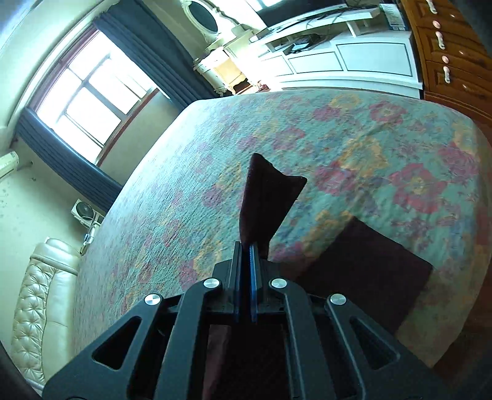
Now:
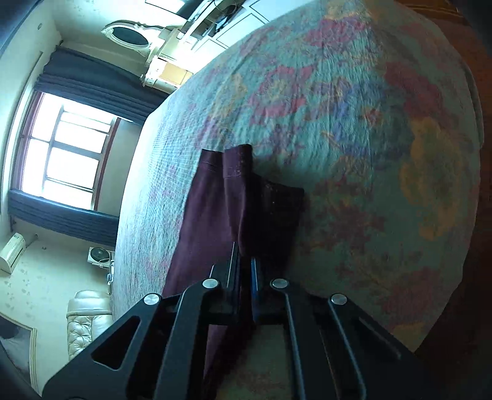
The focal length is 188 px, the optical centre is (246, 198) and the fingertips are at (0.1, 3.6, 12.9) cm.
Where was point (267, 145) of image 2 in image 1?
[408, 228]
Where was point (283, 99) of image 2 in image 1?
[423, 198]
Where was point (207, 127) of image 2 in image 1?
[335, 173]
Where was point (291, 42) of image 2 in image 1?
[428, 146]
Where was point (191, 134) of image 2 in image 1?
[304, 165]
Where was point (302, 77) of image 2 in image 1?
[437, 187]
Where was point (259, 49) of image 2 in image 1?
[396, 127]
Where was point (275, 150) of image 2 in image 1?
[413, 235]
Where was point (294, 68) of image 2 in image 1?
[432, 175]
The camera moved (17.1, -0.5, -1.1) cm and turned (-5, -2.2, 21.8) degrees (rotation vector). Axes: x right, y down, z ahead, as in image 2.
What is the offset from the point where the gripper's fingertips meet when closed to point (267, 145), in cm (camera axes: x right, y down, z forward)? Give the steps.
In image 1: (408, 228)
Lens distortion: too large to triangulate
Estimated depth ≈ 15.3 cm
Right of the camera ≈ 1.8 cm
Down from the camera ≈ -4.5 cm
From the fingertips = (right, down, depth) − fingertips = (1.8, -4.5, 15.3) − (0.1, 3.6, 12.9) = (1.7, -8.1, 2.4) cm
Is that point where the fingertips would close? no
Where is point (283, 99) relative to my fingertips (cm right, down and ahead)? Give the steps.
In image 1: (423, 198)
Lens distortion: too large to triangulate
Estimated depth ≈ 15.0 cm
Right of the camera ≈ 3.3 cm
Down from the camera ≈ -8.9 cm
From the fingertips = (right, down, depth) − fingertips = (3.3, -8.9, 15.0) − (0.1, 3.6, 12.9) = (3.2, -12.5, 2.1) cm
Is that point where the fingertips would close? no
